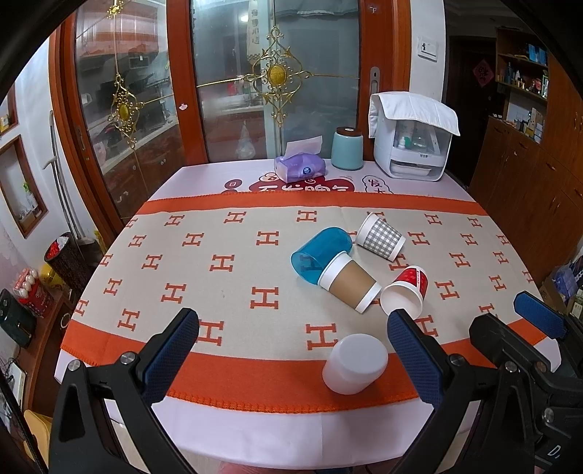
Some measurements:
| nearer of pixel (210, 343) and the white appliance @ (414, 137) | Pixel (210, 343) |
| range to the grey checked cup @ (381, 237) | 15.4 in |
| the teal canister @ (347, 148) depth value | 26.4 in |
| the purple tissue pack @ (300, 167) depth from viewpoint | 25.2 in |
| pixel (312, 107) ↔ the red paper cup @ (406, 292) distance | 28.4 in |
| less depth (the blue plastic cup @ (321, 253) vs pixel (387, 84)) | The blue plastic cup @ (321, 253) |
| farther-by the brown paper cup @ (350, 283) vs pixel (310, 378) | 2.0 in |
